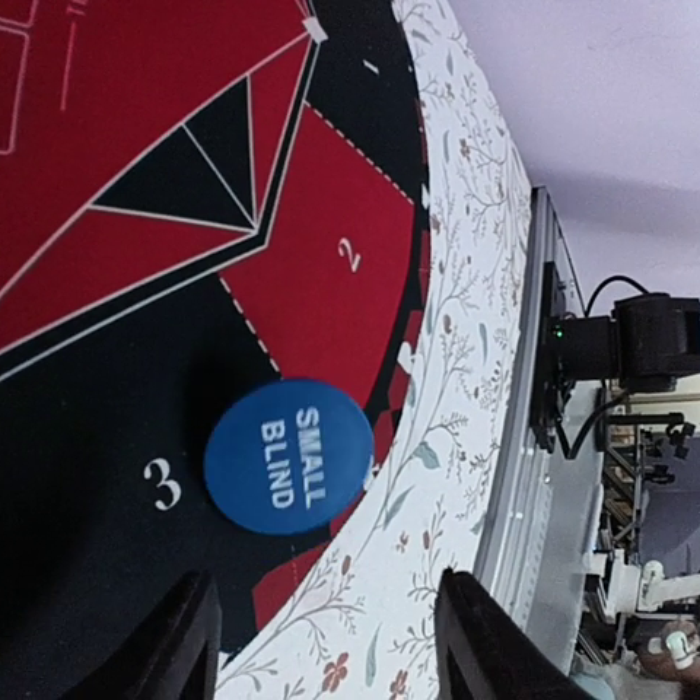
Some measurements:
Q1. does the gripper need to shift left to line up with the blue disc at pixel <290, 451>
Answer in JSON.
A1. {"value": true}

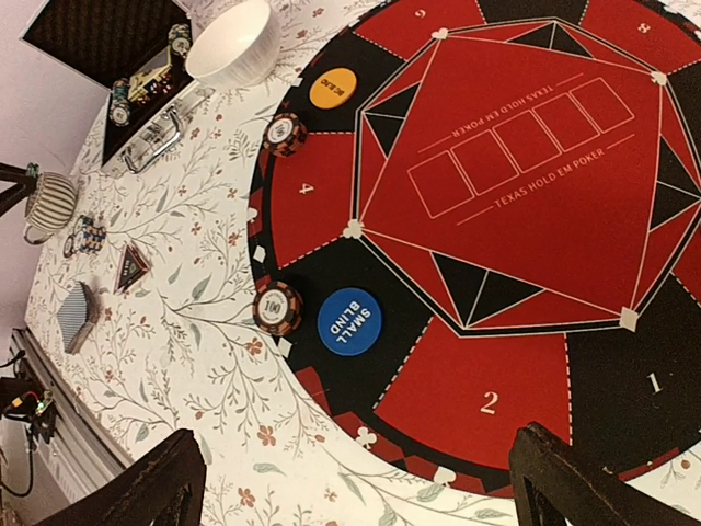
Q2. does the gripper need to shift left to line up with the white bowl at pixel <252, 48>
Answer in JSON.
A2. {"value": true}

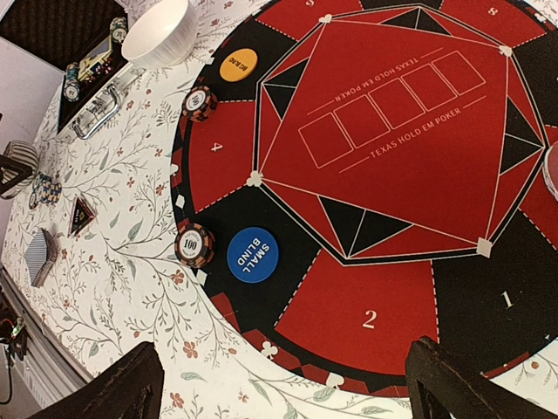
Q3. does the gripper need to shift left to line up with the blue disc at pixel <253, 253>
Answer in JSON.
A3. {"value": true}

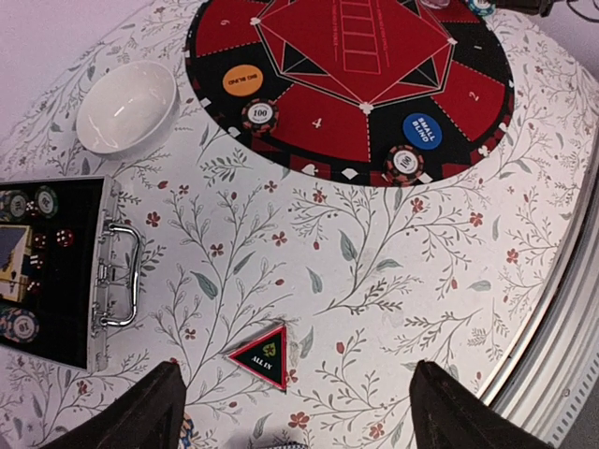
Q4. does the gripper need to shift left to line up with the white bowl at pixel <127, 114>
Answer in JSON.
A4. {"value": true}

